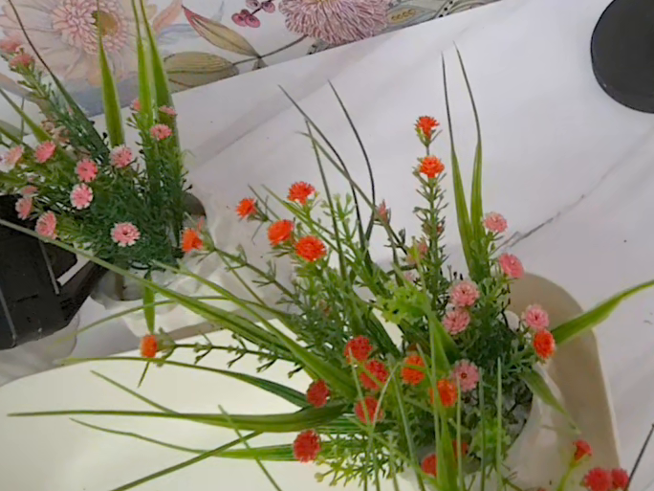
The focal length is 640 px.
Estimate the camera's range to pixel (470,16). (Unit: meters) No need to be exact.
approx. 0.52 meters

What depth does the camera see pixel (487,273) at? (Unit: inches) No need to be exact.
approx. 10 inches

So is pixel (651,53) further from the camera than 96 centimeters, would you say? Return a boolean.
false

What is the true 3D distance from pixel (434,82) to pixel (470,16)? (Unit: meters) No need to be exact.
approx. 0.07 meters

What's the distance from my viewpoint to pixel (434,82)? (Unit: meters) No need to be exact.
approx. 0.50 meters

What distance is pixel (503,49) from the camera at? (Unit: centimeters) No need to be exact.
approx. 49 centimeters

